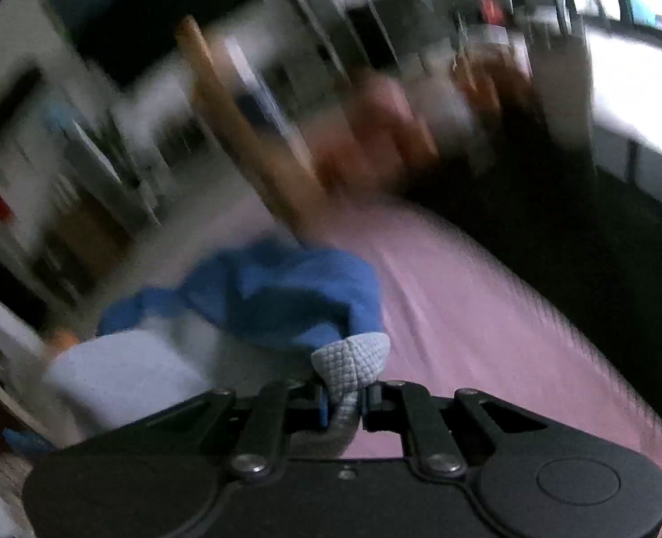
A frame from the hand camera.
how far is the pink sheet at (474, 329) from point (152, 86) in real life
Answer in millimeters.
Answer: ~2370 mm
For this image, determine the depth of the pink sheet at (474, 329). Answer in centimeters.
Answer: ~30.9 cm
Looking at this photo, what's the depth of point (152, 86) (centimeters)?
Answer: ~174.4 cm
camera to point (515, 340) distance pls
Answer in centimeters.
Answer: ~27.8 cm
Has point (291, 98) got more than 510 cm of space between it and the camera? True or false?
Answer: false
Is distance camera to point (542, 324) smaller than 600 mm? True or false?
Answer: true
